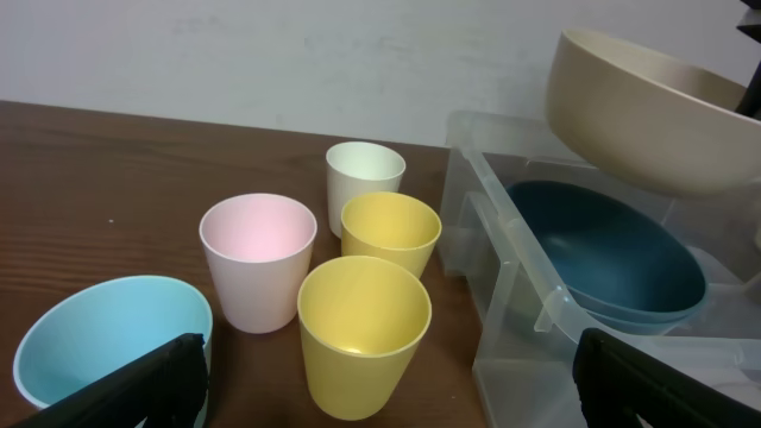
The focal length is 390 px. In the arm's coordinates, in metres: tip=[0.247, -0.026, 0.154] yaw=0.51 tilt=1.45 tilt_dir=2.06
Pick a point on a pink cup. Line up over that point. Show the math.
Pink cup: at (257, 231)
Where the gripper would land: below the image
Error right in the image ≈ -0.078 m
Error up in the image ≈ 0.179 m
Image right, in the arm's axes = (cos(yaw), sin(yaw)) = (cos(0.51), sin(0.51)) = (0.873, 0.488)
Image up, in the arm's axes = (-sin(yaw), cos(yaw)) = (-0.488, 0.873)
Move = error right · image right + error up · image up = -0.078 · (0.873, 0.488) + 0.179 · (-0.488, 0.873) = (-0.155, 0.118) m
Goal = tip + move = (0.247, -0.026) + (-0.155, 0.118) = (0.092, 0.092) m
Length of the move = √((-0.155)² + 0.118²) = 0.195 m
Lined up to begin with (within 0.02 m)? 0.195 ≥ 0.02, so no
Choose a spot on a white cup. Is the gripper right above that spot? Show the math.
White cup: at (365, 165)
Where the gripper would land: below the image
Error right in the image ≈ -0.002 m
Error up in the image ≈ 0.292 m
Image right, in the arm's axes = (cos(yaw), sin(yaw)) = (cos(0.51), sin(0.51)) = (0.873, 0.488)
Image up, in the arm's axes = (-sin(yaw), cos(yaw)) = (-0.488, 0.873)
Move = error right · image right + error up · image up = -0.002 · (0.873, 0.488) + 0.292 · (-0.488, 0.873) = (-0.144, 0.254) m
Goal = tip + move = (0.247, -0.026) + (-0.144, 0.254) = (0.103, 0.228) m
Length of the move = √((-0.144)² + 0.254²) = 0.292 m
Lined up (within 0.02 m)? 0.292 ≥ 0.02, so no
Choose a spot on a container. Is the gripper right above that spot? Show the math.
Container: at (508, 152)
Where the gripper would land: below the image
Error right in the image ≈ 0.137 m
Error up in the image ≈ 0.296 m
Image right, in the arm's axes = (cos(yaw), sin(yaw)) = (cos(0.51), sin(0.51)) = (0.873, 0.488)
Image up, in the arm's axes = (-sin(yaw), cos(yaw)) = (-0.488, 0.873)
Move = error right · image right + error up · image up = 0.137 · (0.873, 0.488) + 0.296 · (-0.488, 0.873) = (-0.025, 0.325) m
Goal = tip + move = (0.247, -0.026) + (-0.025, 0.325) = (0.222, 0.299) m
Length of the move = √((-0.025)² + 0.325²) = 0.326 m
Lined up (within 0.02 m)? 0.326 ≥ 0.02, so no
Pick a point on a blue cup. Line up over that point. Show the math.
Blue cup: at (127, 314)
Where the gripper would land: below the image
Error right in the image ≈ -0.122 m
Error up in the image ≈ 0.083 m
Image right, in the arm's axes = (cos(yaw), sin(yaw)) = (cos(0.51), sin(0.51)) = (0.873, 0.488)
Image up, in the arm's axes = (-sin(yaw), cos(yaw)) = (-0.488, 0.873)
Move = error right · image right + error up · image up = -0.122 · (0.873, 0.488) + 0.083 · (-0.488, 0.873) = (-0.147, 0.013) m
Goal = tip + move = (0.247, -0.026) + (-0.147, 0.013) = (0.100, -0.013) m
Length of the move = √((-0.147)² + 0.013²) = 0.148 m
Lined up to begin with (within 0.02 m)? 0.148 ≥ 0.02, so no
